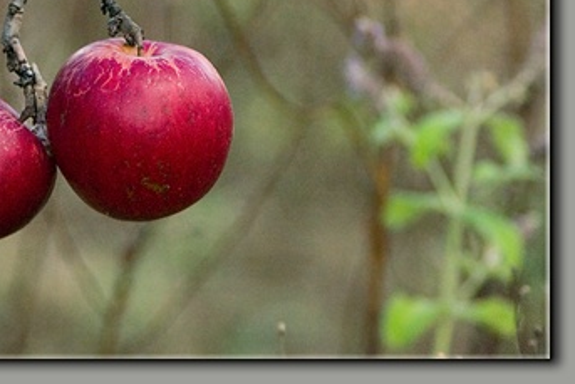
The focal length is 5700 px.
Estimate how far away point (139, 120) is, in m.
2.010
